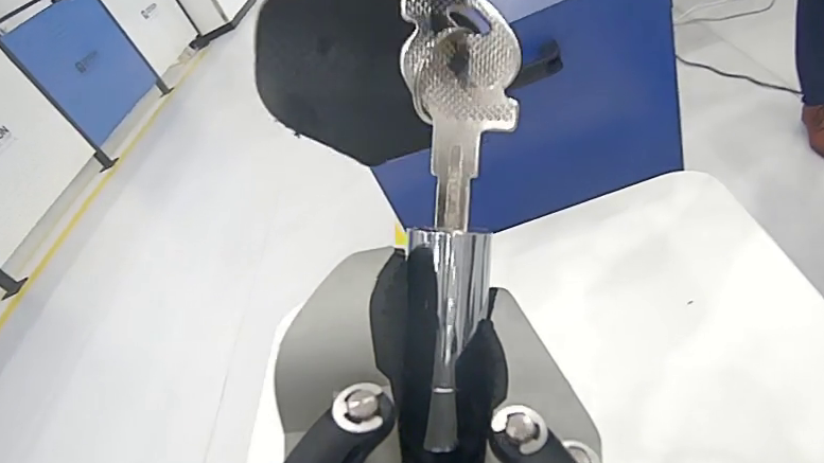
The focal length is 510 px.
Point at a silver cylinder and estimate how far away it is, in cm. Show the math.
Location: (459, 254)
Edges: (449, 231), (449, 450)
Apparent size = 450 − 231 = 219 px
Real size ≈ 4.5 cm
Depth = focal length × real size ÷ apparent size = 510 × 4.5 ÷ 219 = 10.5 cm
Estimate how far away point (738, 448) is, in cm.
38.5
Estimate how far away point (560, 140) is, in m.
0.657
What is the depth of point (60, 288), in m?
2.654
